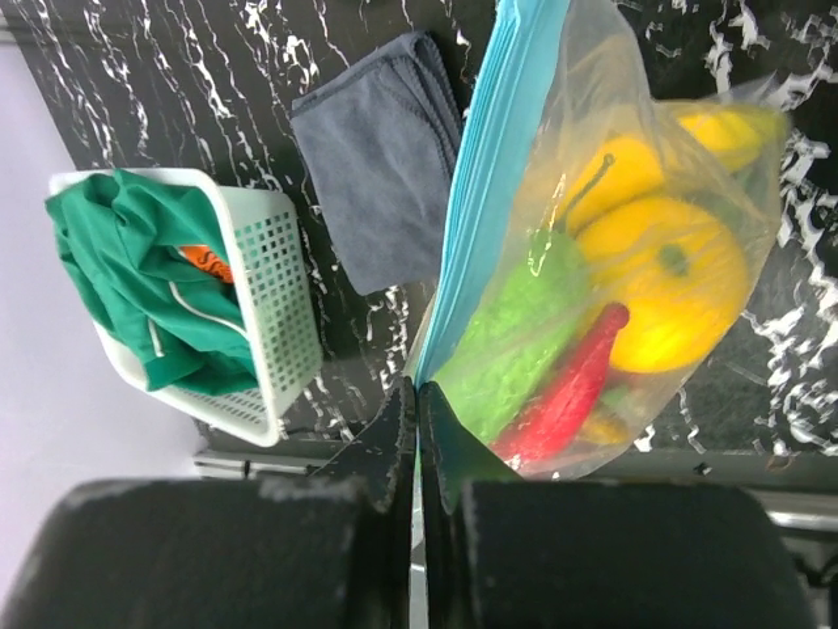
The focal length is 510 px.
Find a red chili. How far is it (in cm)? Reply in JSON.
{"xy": [551, 419], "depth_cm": 19.8}
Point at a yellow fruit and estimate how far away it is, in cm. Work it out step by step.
Location: (661, 258)
Edges: (646, 198), (692, 362)
Size in the image = √((692 − 646)² + (362 − 198)²) = 170 px
Physical size ≈ 7.2 cm
Depth = focal length × physical size ÷ size in the image = 510 × 7.2 ÷ 170 = 21.6 cm
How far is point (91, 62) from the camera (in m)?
0.634
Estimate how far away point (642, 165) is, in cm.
20.8
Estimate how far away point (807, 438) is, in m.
0.308
